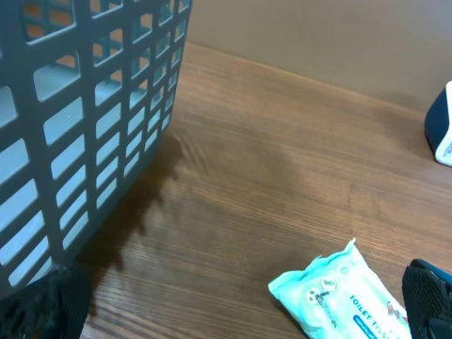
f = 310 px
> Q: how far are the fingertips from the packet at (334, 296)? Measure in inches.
6.0
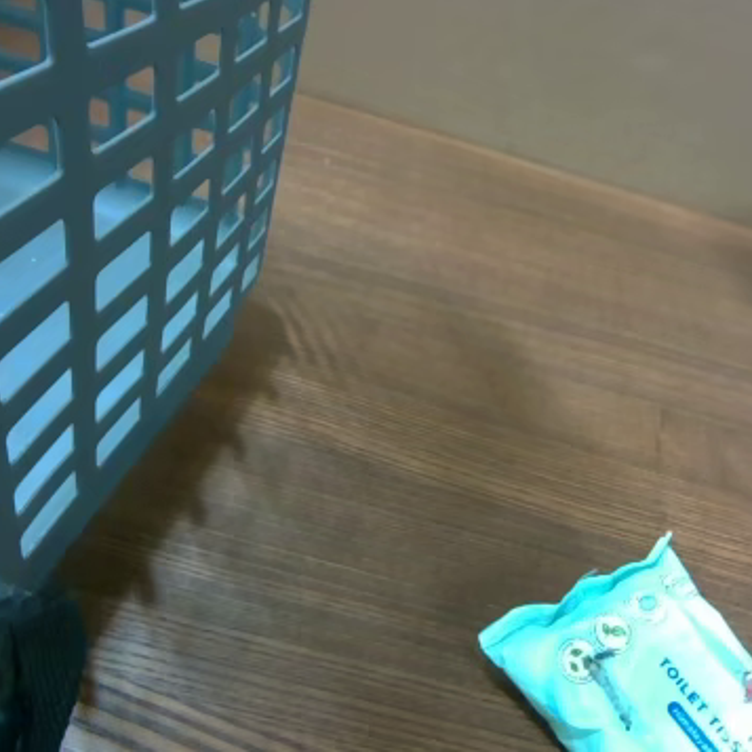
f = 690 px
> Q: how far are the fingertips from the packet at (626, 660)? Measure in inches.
6.2
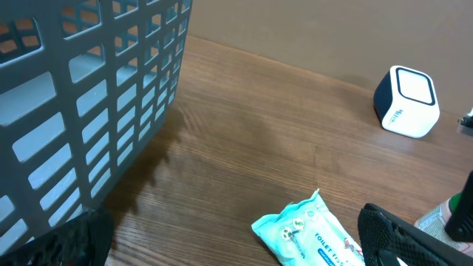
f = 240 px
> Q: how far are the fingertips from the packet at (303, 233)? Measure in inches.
6.0
